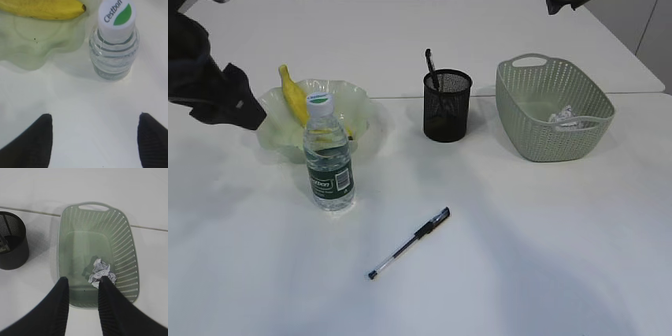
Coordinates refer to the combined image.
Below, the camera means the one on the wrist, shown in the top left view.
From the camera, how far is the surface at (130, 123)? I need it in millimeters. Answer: 314 millimeters.
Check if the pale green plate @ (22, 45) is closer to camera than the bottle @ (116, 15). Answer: No.
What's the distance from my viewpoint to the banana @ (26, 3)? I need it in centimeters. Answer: 33.3 centimeters.
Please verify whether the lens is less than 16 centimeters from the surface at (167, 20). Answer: No.
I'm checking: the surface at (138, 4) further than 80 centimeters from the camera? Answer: No.
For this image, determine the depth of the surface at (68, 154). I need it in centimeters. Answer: 31.8 centimeters.
